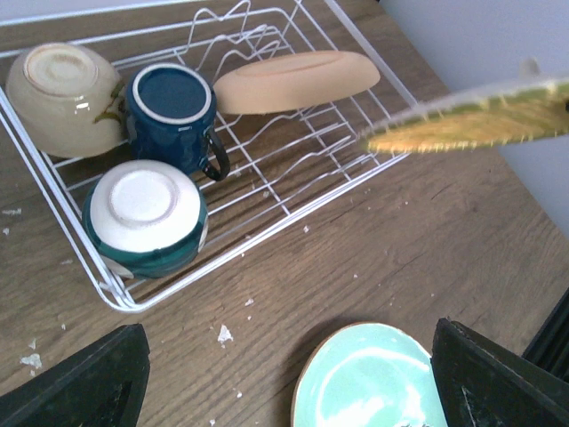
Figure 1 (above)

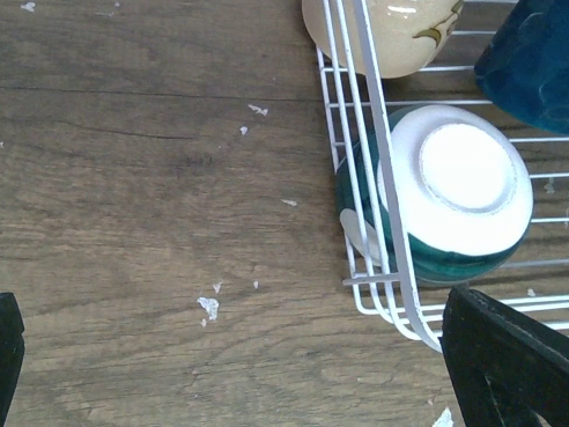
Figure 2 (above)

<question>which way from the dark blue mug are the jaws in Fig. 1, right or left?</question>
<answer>right</answer>
